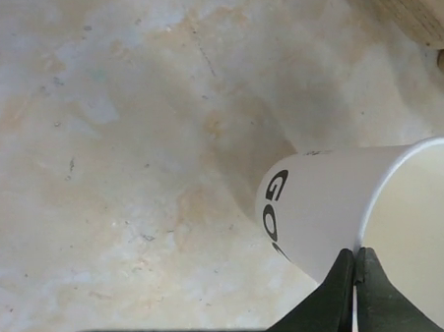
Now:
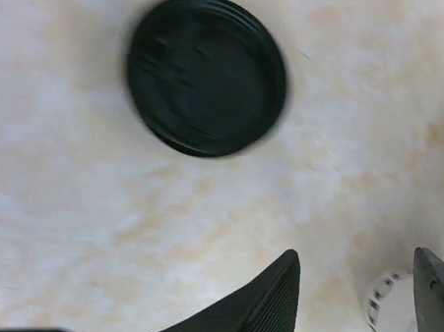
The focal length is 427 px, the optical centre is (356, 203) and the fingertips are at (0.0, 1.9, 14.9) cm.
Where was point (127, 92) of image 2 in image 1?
out of view
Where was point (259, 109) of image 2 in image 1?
out of view
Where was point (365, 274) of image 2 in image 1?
[239, 168]
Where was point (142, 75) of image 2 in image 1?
out of view
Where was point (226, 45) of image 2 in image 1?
out of view
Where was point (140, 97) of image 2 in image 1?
out of view
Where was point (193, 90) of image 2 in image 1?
out of view
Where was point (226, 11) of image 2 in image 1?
out of view
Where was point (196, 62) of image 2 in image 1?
out of view
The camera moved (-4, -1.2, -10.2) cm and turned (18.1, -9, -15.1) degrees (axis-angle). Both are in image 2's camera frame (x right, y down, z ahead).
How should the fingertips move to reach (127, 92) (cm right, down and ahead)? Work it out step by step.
Match in image 1: out of view, so can't triangulate
Depth ≈ 22.2 cm
Right of the camera = (x - centre x) × depth / focal length = (127 - 356) × 22.2 / 427 = -11.9 cm
Down from the camera = (y - centre y) × depth / focal length = (92 - 203) × 22.2 / 427 = -5.8 cm
Offset = (right, down, depth) - fingertips = (-11.9, -5.8, 22.2) - (0.0, 1.9, 14.9) = (-11.9, -7.7, 7.3) cm
If I closed now, would that point be between the fingertips? no
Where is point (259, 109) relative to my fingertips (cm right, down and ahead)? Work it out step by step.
Match in image 1: out of view, so can't triangulate
Depth ≈ 26.8 cm
Right of the camera = (x - centre x) × depth / focal length = (259 - 356) × 26.8 / 427 = -6.1 cm
Down from the camera = (y - centre y) × depth / focal length = (109 - 203) × 26.8 / 427 = -5.9 cm
Offset = (right, down, depth) - fingertips = (-6.1, -5.9, 26.8) - (0.0, 1.9, 14.9) = (-6.1, -7.8, 11.9) cm
If I closed now, would that point be between the fingertips? no
